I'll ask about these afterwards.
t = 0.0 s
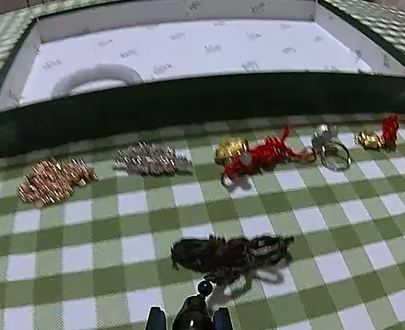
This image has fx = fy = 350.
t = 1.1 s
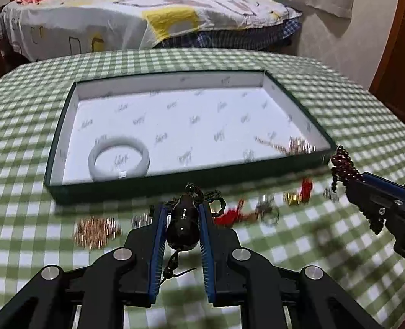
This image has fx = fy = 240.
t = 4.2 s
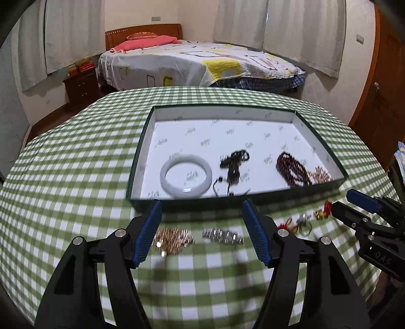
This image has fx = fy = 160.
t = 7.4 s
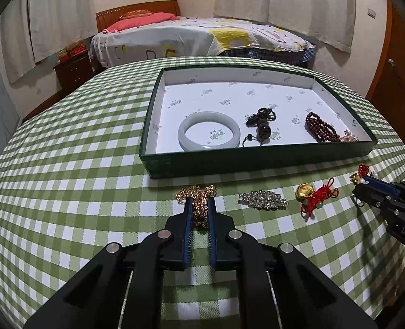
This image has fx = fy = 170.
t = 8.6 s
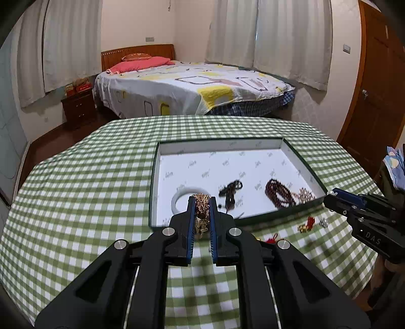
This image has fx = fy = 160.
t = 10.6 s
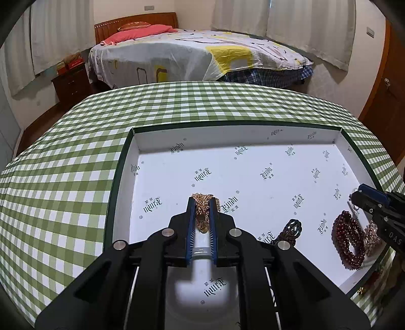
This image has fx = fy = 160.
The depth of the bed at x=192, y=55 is 38.0 cm.
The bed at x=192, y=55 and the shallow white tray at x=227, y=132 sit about 35.1 cm from each other.
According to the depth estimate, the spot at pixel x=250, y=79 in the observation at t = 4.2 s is 69.9 cm from the camera.
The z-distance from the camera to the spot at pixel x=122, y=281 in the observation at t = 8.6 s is 4.5 cm.
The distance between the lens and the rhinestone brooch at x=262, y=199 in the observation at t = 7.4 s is 13.0 cm.
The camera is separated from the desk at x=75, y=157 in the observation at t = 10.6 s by 17.3 cm.
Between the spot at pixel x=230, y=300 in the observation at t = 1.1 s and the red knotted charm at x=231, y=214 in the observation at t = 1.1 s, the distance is 14.7 cm.
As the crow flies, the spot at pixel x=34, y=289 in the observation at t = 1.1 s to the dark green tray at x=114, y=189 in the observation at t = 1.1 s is 15.6 cm.
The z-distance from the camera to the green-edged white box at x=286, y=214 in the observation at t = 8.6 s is 22.7 cm.
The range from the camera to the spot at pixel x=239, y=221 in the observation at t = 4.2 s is 16.9 cm.
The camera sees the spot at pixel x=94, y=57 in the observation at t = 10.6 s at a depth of 108.9 cm.
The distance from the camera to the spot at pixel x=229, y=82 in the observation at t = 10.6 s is 37.9 cm.
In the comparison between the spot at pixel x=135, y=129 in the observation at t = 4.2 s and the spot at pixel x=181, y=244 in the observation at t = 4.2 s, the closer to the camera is the spot at pixel x=181, y=244 in the observation at t = 4.2 s.
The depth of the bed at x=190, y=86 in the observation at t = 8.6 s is 63.6 cm.
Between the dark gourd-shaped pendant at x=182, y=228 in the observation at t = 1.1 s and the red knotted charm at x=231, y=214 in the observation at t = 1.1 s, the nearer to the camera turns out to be the dark gourd-shaped pendant.
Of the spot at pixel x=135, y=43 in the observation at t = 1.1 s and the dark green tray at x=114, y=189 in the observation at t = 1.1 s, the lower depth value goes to the dark green tray at x=114, y=189 in the observation at t = 1.1 s.
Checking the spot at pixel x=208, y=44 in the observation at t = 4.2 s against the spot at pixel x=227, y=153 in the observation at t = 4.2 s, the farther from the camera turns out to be the spot at pixel x=208, y=44 in the observation at t = 4.2 s.
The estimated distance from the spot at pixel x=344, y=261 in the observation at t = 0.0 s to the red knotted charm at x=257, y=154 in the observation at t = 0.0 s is 7.3 cm.
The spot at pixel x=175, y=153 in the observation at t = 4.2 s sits 23.9 cm from the camera.
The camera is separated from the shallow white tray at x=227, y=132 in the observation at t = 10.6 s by 17.5 cm.
